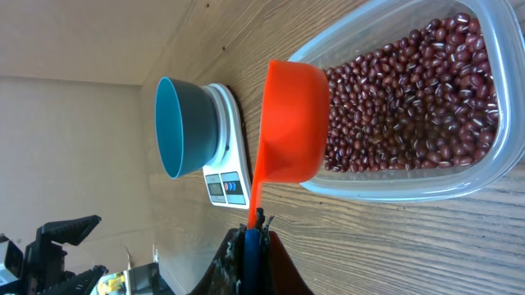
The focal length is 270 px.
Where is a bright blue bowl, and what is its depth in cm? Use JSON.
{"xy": [186, 128], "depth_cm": 37.1}
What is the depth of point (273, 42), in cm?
35.3
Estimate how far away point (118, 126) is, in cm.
111.0
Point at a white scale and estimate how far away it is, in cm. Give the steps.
Pixel: (226, 175)
Edge pixels: (212, 83), (231, 206)
Span in pixels = √((231 - 212)² + (206 - 83)²) = 124 px
Actual span ≈ 21.5 cm
Depth = focal length × actual span / span in pixels = 270 × 21.5 / 124 = 46.8 cm
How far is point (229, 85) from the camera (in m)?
0.467
